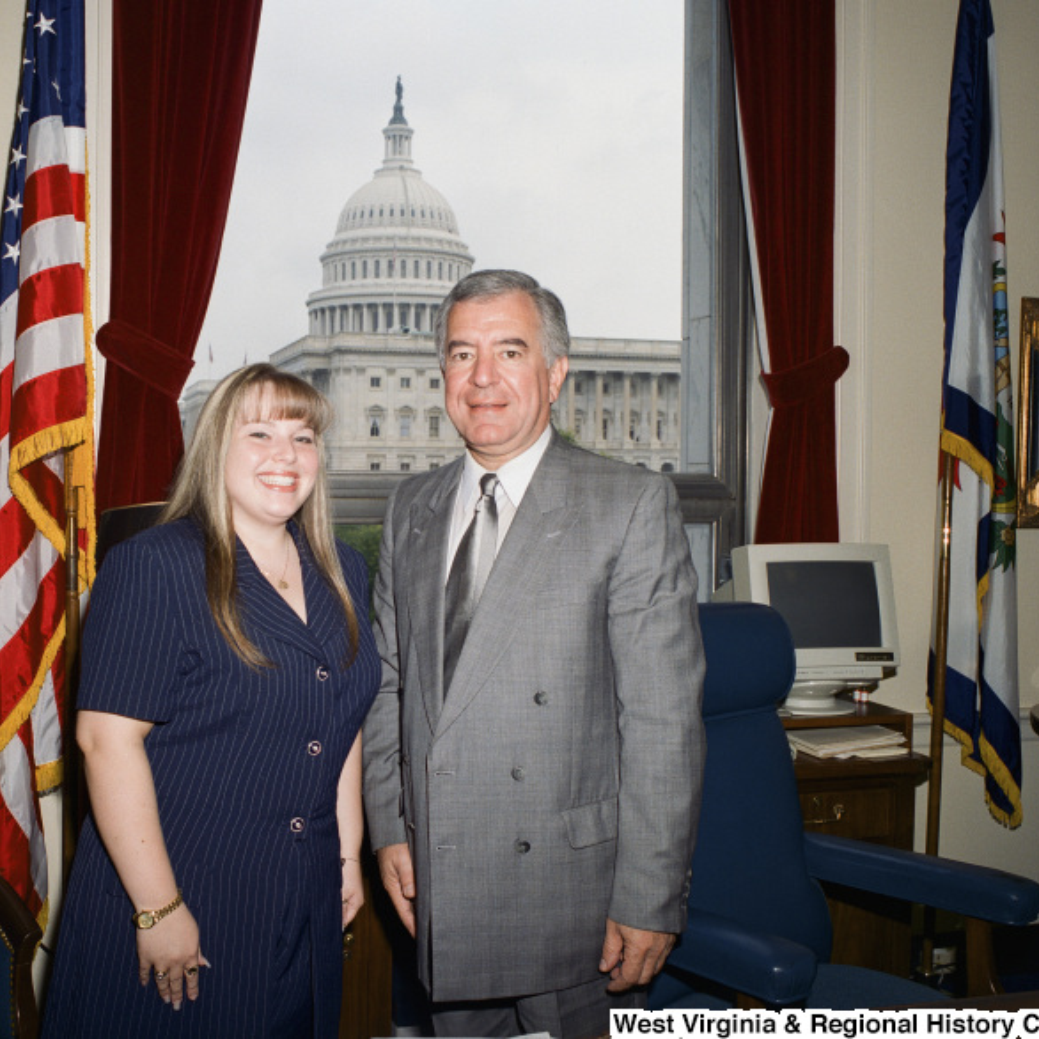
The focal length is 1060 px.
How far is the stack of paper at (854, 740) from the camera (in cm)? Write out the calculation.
Edge pixels: (789, 746), (906, 740)
Actual span ≈ 31.2 cm
Apparent span = √((906 − 789)² + (746 − 740)²) = 117 px
Depth = focal length × actual span ÷ apparent span = 1060 × 31.2 ÷ 117 = 282.7 cm
